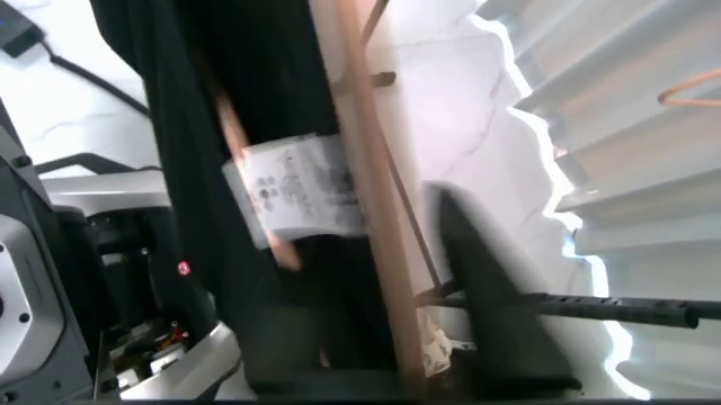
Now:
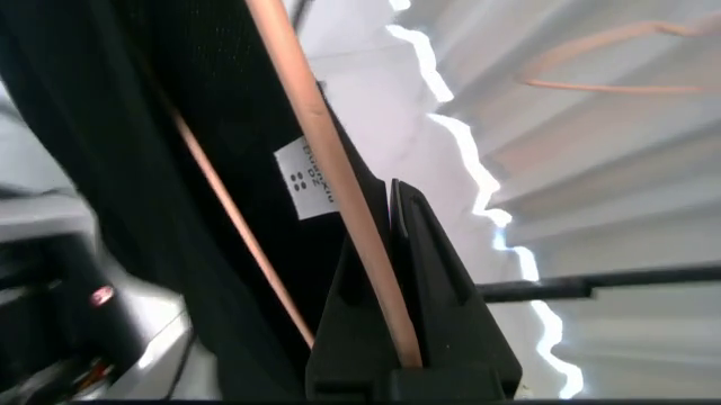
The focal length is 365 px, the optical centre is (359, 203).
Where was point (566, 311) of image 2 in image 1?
[639, 329]
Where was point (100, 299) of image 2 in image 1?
[184, 271]
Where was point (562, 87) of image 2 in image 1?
[663, 85]
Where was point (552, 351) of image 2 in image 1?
[617, 368]
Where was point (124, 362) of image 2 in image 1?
[200, 331]
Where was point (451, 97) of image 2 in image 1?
[529, 92]
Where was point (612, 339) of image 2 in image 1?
[695, 368]
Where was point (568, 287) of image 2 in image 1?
[662, 312]
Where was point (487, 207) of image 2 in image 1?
[557, 209]
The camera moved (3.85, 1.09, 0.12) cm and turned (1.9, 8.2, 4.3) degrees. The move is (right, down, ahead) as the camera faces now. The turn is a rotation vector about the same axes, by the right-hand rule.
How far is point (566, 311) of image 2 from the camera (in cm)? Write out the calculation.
Same point in image 1: (639, 329)
Lens distortion: small
Corrected for the turn = (639, 329) rotated by (-1.9, -8.2, -4.3) degrees = (574, 312)
Parallax in x = 574 - 566 = 8 px, too small to triangulate
Depth by eye ~ 132.8 cm
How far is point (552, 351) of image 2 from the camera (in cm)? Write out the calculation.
Same point in image 1: (617, 368)
Lens distortion: small
Corrected for the turn = (617, 368) rotated by (-1.9, -8.2, -4.3) degrees = (559, 351)
Parallax in x = 559 - 552 = 7 px, too small to triangulate
Depth by eye ~ 135.6 cm
